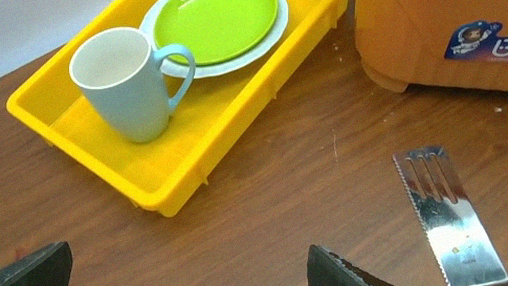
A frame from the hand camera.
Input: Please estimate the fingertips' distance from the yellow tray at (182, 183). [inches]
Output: 9.0 inches
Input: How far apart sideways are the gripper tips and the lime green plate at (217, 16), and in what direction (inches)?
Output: 0.8 inches to the right
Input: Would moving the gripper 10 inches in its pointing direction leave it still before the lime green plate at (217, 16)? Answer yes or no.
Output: yes
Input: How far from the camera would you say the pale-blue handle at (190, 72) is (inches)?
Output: 16.3 inches
